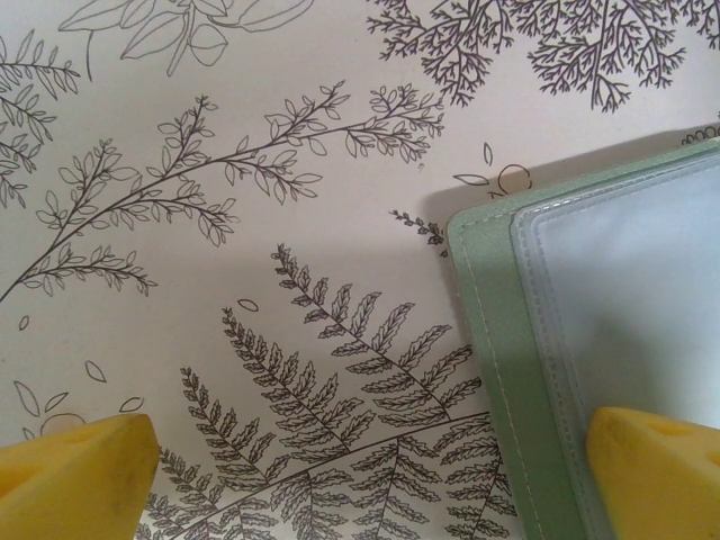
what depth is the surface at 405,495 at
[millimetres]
~103 millimeters
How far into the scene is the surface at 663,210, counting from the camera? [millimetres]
~92 millimeters
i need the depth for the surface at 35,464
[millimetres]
~71 millimeters
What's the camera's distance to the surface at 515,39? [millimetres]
~98 millimeters
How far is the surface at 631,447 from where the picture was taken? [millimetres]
~79 millimeters
